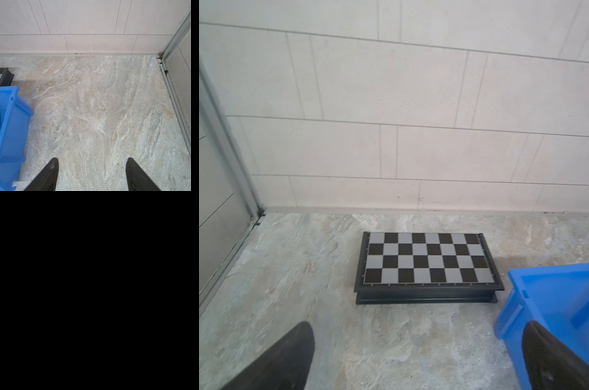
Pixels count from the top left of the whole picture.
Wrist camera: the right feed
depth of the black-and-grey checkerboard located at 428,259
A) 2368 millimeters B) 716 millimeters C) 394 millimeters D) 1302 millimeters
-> C) 394 millimeters
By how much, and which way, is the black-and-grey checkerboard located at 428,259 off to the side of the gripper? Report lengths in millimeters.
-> Right by 13 millimeters.
